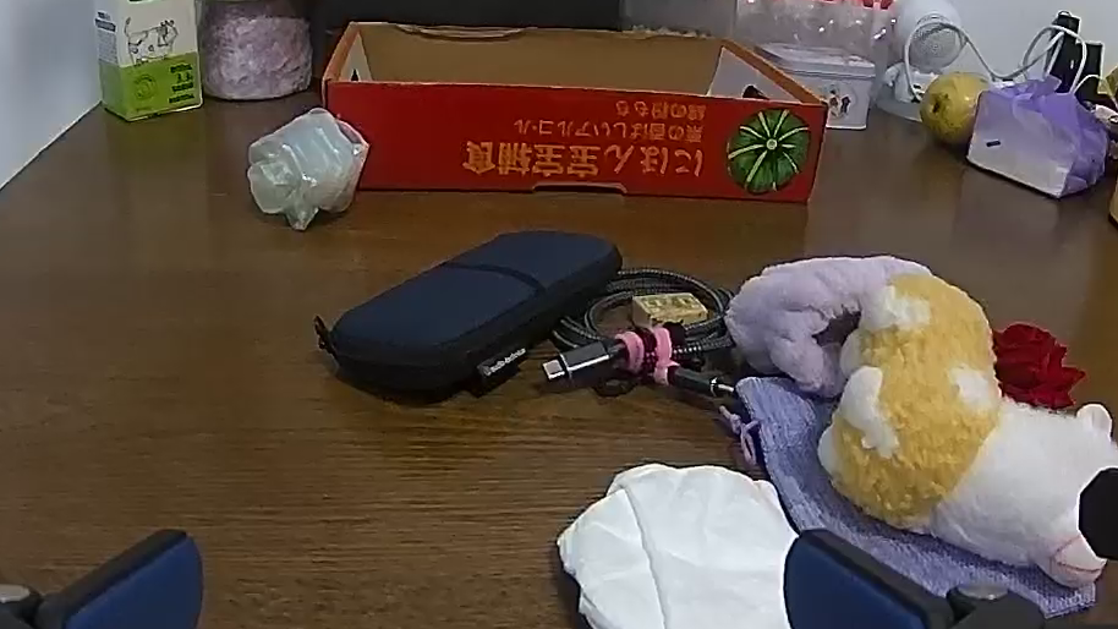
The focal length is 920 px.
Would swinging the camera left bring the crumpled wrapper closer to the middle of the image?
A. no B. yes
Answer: B. yes
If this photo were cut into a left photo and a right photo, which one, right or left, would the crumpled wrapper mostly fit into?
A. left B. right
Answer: A. left
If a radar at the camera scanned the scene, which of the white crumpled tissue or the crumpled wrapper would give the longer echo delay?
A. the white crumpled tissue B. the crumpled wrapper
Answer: B. the crumpled wrapper
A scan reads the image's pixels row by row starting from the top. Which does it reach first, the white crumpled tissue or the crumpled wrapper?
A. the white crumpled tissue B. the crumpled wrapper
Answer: B. the crumpled wrapper
